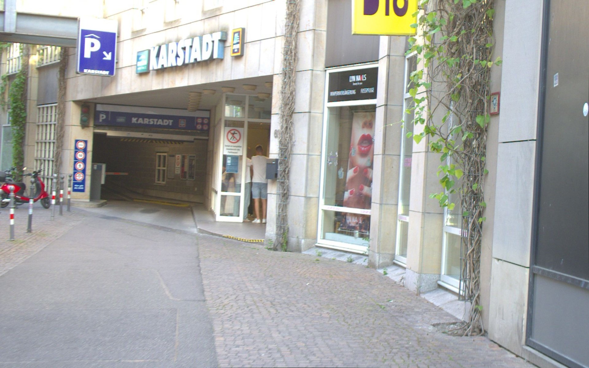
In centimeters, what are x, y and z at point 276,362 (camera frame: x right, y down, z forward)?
(-12, 138, 803)

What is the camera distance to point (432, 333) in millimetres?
9785

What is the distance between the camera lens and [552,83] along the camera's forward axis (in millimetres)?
8223

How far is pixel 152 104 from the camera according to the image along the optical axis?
107ft

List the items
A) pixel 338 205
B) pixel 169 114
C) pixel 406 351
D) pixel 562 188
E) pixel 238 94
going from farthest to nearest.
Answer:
pixel 169 114, pixel 238 94, pixel 338 205, pixel 406 351, pixel 562 188

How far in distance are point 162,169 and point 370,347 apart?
1251 inches

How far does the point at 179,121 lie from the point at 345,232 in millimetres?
15482

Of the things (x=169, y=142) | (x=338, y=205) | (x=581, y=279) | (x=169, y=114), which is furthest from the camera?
(x=169, y=142)

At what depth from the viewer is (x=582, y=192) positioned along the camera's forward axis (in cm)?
749

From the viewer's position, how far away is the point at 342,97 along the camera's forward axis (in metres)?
18.7

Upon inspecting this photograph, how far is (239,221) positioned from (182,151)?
13932 millimetres

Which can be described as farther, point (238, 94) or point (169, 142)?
point (169, 142)

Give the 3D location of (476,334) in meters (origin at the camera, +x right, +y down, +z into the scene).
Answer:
(1.70, 1.41, 9.72)

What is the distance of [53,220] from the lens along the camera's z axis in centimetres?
2464

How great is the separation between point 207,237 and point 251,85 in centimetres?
361

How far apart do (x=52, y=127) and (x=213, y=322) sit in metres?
27.6

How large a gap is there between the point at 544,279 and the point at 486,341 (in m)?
1.24

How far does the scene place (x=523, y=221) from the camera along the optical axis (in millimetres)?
8642

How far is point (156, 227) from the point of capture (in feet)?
76.4

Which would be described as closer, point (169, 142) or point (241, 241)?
point (241, 241)

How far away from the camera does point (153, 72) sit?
86.6ft

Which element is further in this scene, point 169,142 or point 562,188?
point 169,142

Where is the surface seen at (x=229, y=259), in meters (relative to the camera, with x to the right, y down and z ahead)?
(-0.98, 1.23, 16.38)
